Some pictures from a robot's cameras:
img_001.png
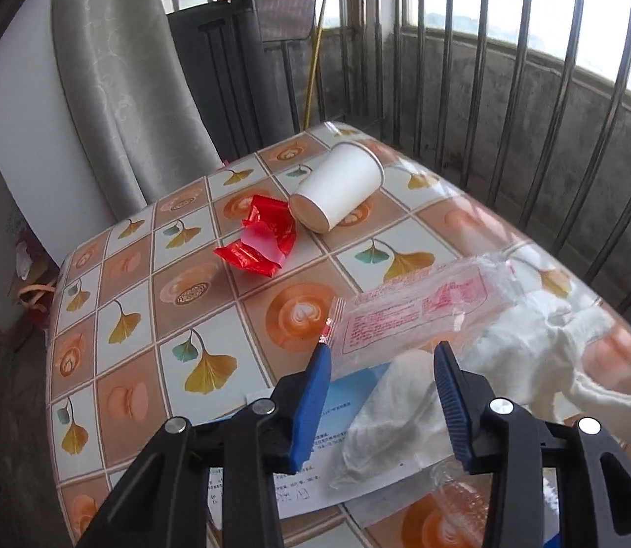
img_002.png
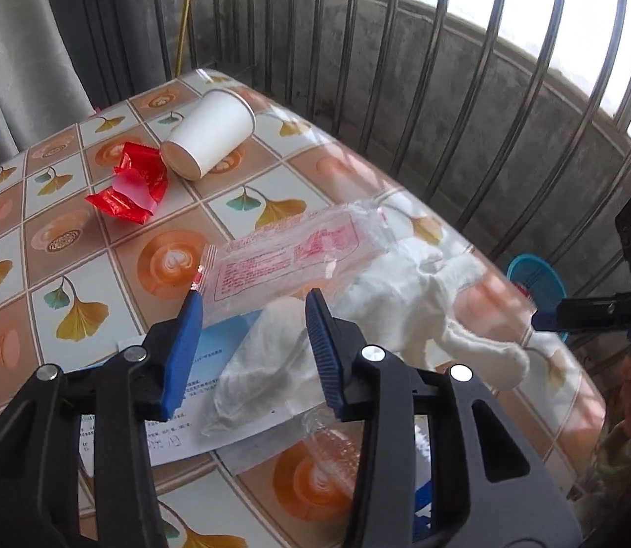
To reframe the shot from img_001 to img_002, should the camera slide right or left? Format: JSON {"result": "right"}
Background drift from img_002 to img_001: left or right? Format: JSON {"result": "right"}
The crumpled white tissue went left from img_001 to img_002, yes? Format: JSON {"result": "yes"}
